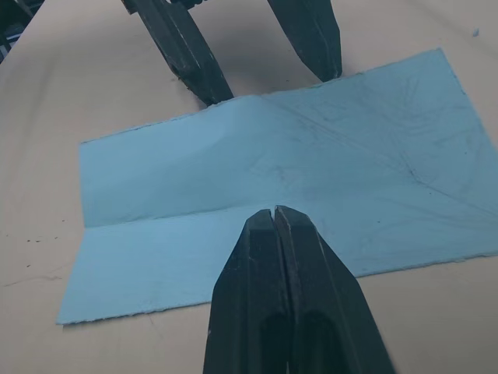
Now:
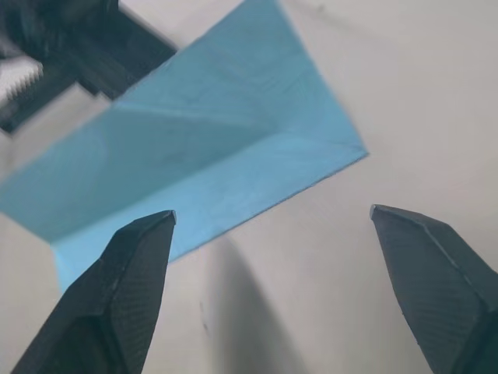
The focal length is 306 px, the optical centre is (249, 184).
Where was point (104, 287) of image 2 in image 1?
on the gripper
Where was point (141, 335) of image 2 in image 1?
on the gripper
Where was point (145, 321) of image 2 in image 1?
on the gripper
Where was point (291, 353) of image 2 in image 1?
out of view
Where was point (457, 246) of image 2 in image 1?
on the gripper
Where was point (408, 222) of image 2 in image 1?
on the gripper
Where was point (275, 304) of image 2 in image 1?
out of view
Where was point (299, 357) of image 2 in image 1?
out of view
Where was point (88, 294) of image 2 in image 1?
on the gripper
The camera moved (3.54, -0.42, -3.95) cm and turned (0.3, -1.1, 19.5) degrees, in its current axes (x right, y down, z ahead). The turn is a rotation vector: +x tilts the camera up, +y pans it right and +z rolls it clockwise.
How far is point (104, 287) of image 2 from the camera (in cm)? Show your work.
Match in image 1: it moves with the camera, so can't triangulate
Depth by eye ≈ 6.0 cm
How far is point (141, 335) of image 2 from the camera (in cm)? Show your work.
Match in image 1: it moves with the camera, so can't triangulate
Depth by eye ≈ 6.9 cm
